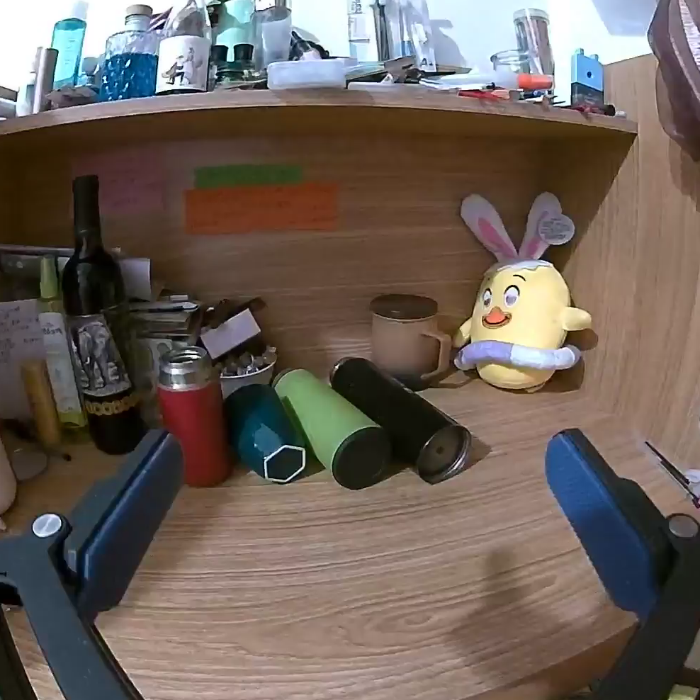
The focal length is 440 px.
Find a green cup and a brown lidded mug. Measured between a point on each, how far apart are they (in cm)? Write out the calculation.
Green cup: pixel (331, 425), depth ≈ 39.3 cm
Brown lidded mug: pixel (407, 333), depth ≈ 55.6 cm
Offset in the image plane ≈ 11.5 cm
Depth offset = 55.6 − 39.3 = 16.3 cm
Straight-line distance = √(offset in the image plane² + depth offset²) = √(11.5² + 16.3²) = 19.9 cm
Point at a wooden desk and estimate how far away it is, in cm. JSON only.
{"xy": [338, 596], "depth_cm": 26.0}
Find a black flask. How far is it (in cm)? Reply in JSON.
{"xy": [402, 418], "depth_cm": 41.6}
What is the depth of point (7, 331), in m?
0.370
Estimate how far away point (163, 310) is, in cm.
47.1
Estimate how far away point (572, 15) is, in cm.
52.4
